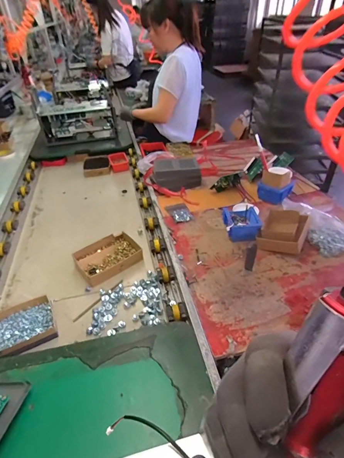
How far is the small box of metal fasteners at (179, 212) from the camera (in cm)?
113.5
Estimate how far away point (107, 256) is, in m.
0.989
